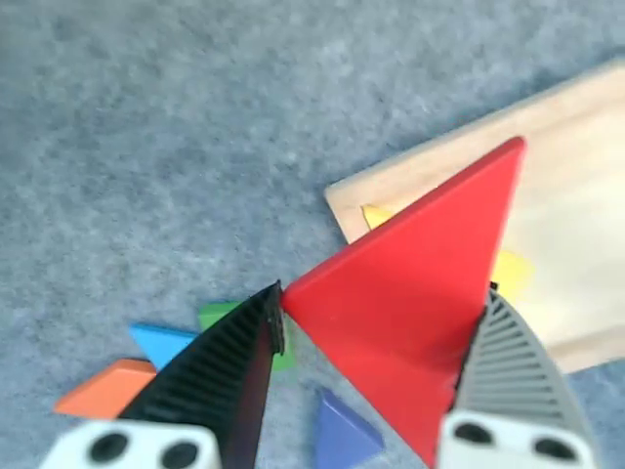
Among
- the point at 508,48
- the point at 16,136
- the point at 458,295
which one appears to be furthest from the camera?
the point at 16,136

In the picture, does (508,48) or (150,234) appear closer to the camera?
(508,48)

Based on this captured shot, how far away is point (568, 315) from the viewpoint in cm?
18.2

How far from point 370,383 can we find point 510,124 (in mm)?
92

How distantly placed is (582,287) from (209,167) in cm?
15.3

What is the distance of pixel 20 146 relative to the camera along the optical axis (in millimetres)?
165

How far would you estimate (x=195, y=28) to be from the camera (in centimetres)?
14.4

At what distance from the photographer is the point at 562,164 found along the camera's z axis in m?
0.15

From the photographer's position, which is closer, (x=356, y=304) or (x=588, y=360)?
(x=356, y=304)

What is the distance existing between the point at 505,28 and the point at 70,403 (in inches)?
9.41

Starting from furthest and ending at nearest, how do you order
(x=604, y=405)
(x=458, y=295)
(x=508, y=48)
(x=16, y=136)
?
(x=604, y=405), (x=16, y=136), (x=508, y=48), (x=458, y=295)

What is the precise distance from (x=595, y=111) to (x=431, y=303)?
96mm

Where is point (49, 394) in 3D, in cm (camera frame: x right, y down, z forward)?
(-13.1, 8.0, 22.1)

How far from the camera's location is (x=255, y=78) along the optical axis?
15.0 centimetres

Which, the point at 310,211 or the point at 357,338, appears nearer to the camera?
the point at 357,338

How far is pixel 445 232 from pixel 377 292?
23mm

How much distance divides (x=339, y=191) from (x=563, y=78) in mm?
82

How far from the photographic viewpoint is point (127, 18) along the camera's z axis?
0.473 feet

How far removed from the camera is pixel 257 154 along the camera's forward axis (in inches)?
6.36

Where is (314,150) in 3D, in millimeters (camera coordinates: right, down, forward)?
(1, -30, 160)

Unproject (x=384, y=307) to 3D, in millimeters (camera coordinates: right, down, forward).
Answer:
(18, 18, 108)

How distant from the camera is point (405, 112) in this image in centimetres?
15.2

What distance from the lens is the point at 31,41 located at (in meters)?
0.15
